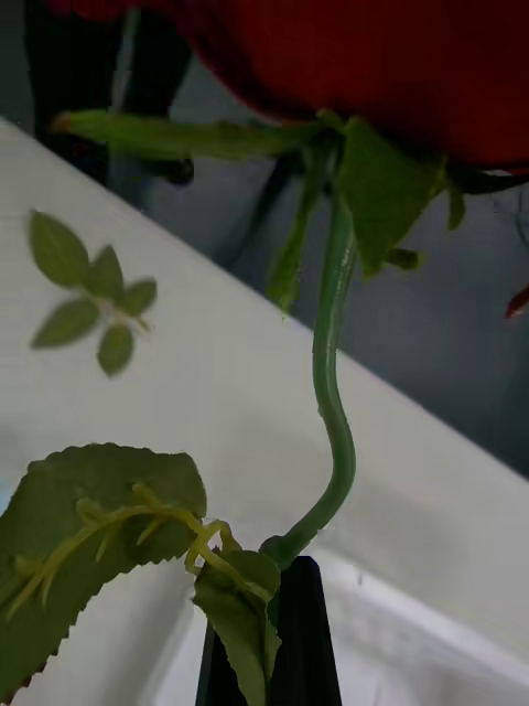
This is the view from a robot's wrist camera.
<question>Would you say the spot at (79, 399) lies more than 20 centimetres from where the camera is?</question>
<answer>Yes.</answer>
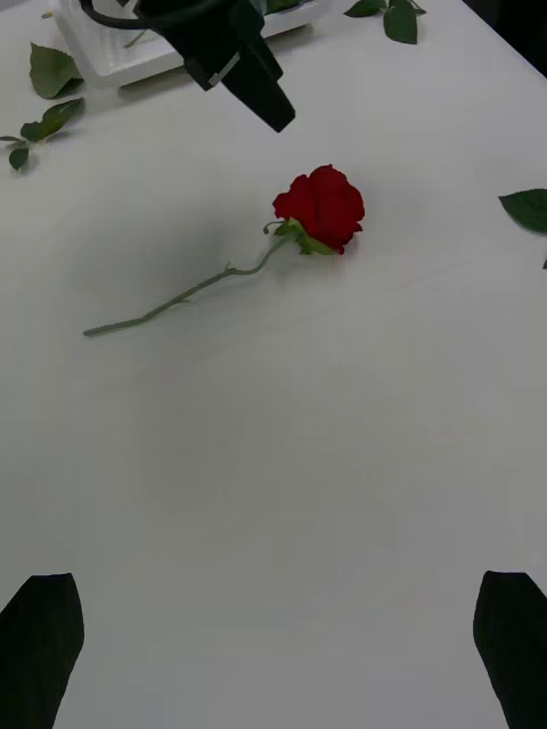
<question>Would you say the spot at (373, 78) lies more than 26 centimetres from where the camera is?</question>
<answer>Yes.</answer>
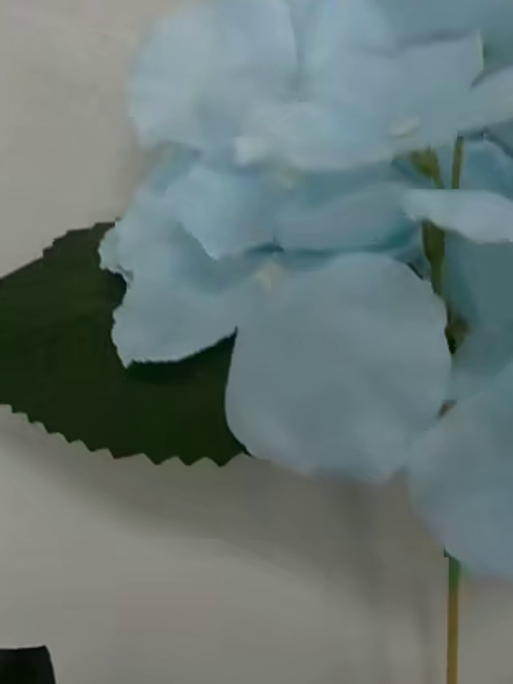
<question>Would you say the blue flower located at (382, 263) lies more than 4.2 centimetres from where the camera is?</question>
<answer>Yes.</answer>
